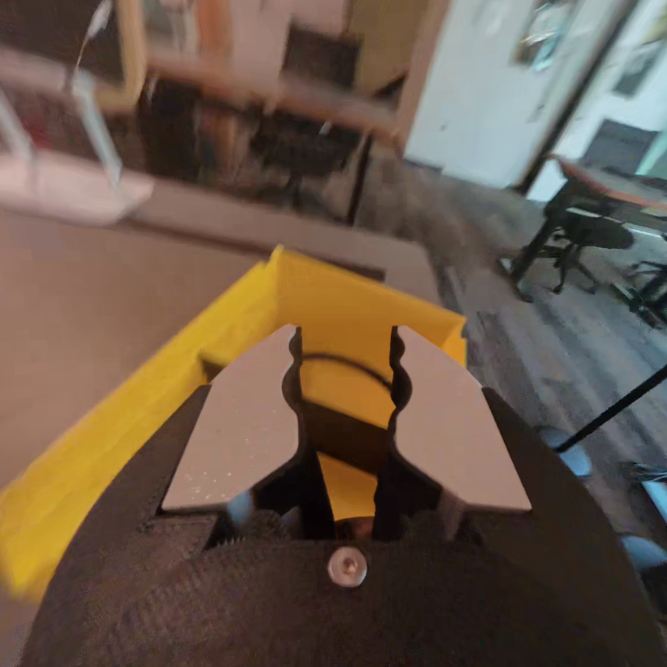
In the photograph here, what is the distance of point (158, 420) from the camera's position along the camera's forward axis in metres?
0.225

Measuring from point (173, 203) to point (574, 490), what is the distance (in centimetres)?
68.8

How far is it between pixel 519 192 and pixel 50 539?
17.694 feet

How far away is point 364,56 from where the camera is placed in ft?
16.055

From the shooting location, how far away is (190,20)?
8.171 ft

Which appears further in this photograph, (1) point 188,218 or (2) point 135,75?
(1) point 188,218

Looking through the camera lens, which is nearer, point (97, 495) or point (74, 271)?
point (97, 495)

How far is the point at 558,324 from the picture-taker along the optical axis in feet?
6.532

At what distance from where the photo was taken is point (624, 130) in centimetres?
211.7

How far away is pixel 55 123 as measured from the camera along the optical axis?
2718mm

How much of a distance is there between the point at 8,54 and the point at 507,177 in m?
5.086

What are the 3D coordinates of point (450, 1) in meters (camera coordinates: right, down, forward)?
(1.207, -3.373, 3.367)

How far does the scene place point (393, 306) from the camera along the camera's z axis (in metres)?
0.331

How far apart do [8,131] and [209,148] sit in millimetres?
2204

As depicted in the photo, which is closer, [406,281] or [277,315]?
[277,315]

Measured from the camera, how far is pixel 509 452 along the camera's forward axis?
71 millimetres

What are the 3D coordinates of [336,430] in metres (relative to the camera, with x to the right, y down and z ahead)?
(0.003, 0.081, 0.255)

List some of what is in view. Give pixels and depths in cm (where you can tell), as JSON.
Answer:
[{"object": "yellow bin", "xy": [362, 298], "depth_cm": 33.7}, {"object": "thin black cable", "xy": [346, 362]}]
